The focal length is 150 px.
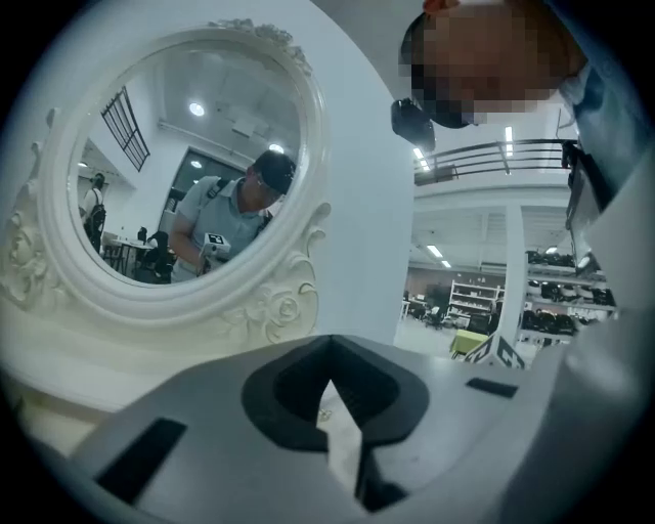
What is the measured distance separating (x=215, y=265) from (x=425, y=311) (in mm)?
5189

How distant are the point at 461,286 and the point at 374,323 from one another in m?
4.98

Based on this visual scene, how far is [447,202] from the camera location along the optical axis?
6.675ft

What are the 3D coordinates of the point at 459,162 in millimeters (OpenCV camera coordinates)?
(2367, -1803, 2017)

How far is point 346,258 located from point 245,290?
265 mm

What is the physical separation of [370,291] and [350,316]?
0.399 feet

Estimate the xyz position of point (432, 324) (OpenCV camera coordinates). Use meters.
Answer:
(3.116, 1.949, 3.951)

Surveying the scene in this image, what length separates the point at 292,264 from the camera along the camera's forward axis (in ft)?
0.91

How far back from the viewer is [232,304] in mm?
211

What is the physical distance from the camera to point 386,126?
565 millimetres

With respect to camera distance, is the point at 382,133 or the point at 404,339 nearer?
the point at 382,133

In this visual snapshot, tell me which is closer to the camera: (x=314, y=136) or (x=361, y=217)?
(x=314, y=136)

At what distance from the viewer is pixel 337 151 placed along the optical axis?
0.36 m

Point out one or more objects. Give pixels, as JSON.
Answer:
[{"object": "mirror", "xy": [184, 165]}]

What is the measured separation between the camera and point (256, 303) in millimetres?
242

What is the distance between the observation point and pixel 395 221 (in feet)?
2.01

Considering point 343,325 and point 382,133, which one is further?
point 382,133

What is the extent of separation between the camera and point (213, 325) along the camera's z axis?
19.8cm
